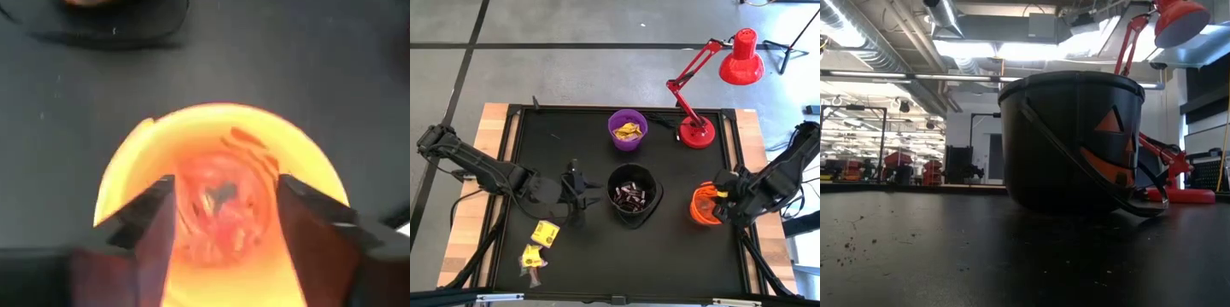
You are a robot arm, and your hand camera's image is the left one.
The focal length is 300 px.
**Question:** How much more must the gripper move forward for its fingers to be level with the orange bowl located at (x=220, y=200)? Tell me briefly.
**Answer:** Still 143 millimetres.

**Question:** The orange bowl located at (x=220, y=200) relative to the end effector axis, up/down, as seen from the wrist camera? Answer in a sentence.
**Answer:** Jog 95 millimetres down.

